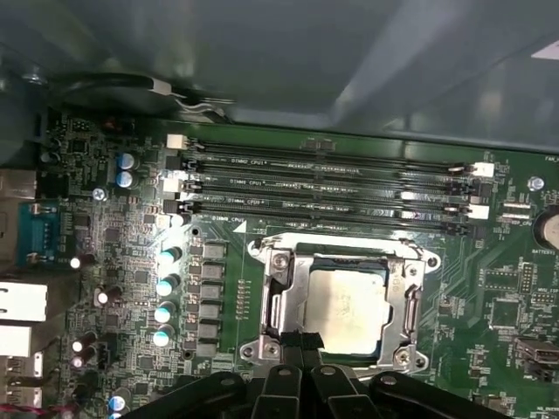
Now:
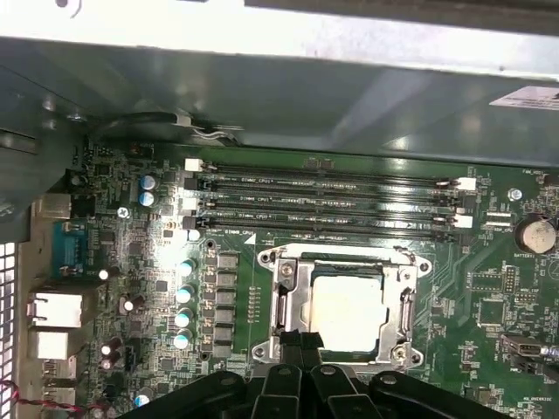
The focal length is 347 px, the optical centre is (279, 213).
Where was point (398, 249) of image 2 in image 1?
[404, 241]
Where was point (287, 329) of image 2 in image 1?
[282, 328]
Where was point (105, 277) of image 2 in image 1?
[77, 265]
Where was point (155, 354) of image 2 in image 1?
[133, 352]
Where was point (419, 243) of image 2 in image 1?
[428, 235]
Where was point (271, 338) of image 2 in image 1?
[260, 336]
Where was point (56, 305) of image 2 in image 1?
[17, 295]
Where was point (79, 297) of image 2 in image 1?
[44, 287]
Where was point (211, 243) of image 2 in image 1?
[197, 231]
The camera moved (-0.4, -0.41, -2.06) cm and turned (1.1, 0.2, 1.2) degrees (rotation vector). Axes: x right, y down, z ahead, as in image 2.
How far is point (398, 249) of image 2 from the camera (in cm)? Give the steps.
Same point in image 1: (404, 241)
Lens distortion: small
With the camera's turn undone = (404, 241) rotated by (-1.1, -0.2, -1.2) degrees = (403, 245)
Disparity in x = 403 - 398 = 5 px, too small to triangulate
Depth by eye ~ 20.5 cm
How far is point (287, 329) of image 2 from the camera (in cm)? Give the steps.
Same point in image 1: (282, 328)
Lens distortion: small
With the camera's turn undone = (282, 328) rotated by (-1.1, -0.2, -1.2) degrees = (283, 335)
Disparity in y = 335 - 329 = 6 px, too small to triangulate
Depth by eye ~ 19.9 cm
